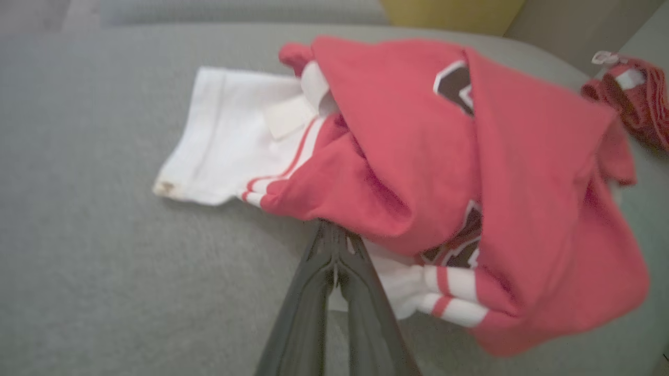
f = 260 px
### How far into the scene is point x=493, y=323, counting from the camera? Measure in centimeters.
8.8 cm

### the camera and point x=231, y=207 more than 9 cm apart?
Yes

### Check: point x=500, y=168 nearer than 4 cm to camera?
No

